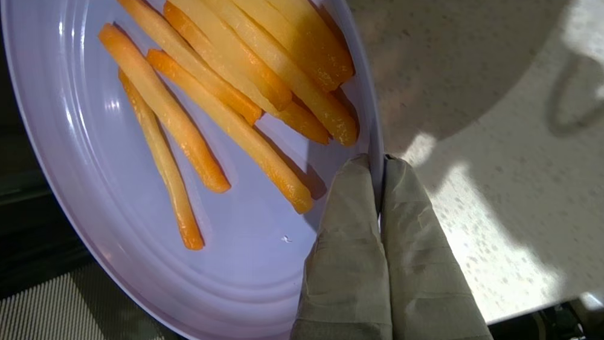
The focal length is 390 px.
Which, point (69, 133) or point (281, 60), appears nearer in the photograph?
point (281, 60)

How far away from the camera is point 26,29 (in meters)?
0.18

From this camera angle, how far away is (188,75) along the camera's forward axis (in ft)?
0.53

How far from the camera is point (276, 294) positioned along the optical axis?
0.17m

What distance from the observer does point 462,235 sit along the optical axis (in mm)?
232

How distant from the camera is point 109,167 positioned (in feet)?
0.69

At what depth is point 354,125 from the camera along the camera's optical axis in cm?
12.9

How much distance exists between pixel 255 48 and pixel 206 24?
23mm

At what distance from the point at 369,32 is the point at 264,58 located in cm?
11.9

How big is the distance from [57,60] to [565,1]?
0.795 feet

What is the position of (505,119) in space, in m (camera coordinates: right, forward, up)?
(0.111, 0.203, 0.028)

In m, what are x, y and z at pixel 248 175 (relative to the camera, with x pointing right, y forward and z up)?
(-0.022, 0.168, -0.003)

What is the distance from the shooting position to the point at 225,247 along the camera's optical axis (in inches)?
7.33

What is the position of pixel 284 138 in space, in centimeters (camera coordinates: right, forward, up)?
(-0.6, 15.1, 1.2)

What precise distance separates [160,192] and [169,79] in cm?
6.2

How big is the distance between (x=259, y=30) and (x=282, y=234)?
3.15 inches

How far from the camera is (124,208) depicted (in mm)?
210

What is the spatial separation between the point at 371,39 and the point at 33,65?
0.568 ft

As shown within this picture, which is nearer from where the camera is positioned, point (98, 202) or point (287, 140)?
point (287, 140)

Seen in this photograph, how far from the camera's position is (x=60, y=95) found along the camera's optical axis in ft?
0.66

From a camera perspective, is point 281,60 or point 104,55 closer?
point 281,60
